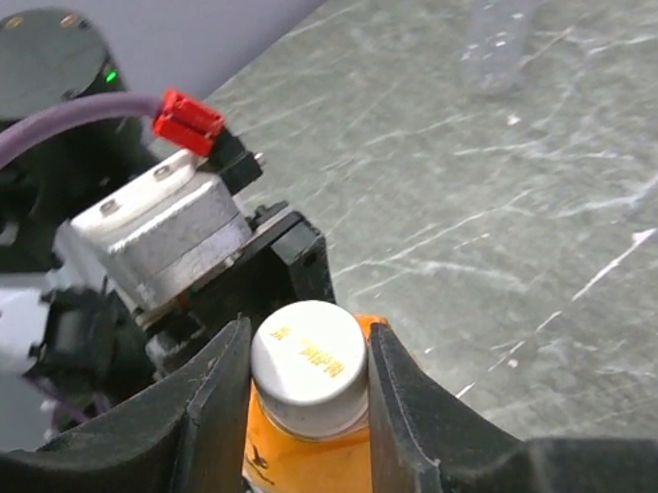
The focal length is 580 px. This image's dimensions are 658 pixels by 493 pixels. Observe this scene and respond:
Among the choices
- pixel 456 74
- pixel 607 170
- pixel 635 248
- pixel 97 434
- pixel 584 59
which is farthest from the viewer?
pixel 456 74

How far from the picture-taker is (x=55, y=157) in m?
0.235

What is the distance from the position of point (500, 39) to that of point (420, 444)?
0.669 meters

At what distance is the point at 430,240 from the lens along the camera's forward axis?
58.2cm

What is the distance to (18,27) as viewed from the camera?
22.7 centimetres

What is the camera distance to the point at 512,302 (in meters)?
0.530

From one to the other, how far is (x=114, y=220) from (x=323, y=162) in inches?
19.75

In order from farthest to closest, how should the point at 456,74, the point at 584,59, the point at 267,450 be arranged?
the point at 456,74, the point at 584,59, the point at 267,450

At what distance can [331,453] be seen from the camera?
0.161 metres

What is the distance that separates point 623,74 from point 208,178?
1.822 ft

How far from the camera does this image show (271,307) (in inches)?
10.57

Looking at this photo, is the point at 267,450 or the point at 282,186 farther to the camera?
the point at 282,186

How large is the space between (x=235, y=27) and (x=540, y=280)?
1.649ft

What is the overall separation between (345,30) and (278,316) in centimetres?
66.5

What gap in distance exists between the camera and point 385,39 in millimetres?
720

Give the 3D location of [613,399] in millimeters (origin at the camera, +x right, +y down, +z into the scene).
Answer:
(232, 125, 468)

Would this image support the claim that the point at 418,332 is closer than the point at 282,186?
Yes

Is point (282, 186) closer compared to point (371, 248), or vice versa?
point (371, 248)

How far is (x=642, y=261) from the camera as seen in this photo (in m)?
0.509

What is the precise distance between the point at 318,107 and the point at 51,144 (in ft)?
1.654

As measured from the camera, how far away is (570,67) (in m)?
0.618

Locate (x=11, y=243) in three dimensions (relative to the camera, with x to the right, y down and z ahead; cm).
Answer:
(-14.7, -0.2, 26.9)

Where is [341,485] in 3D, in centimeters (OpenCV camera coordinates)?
(0.4, 7.0, 16.8)
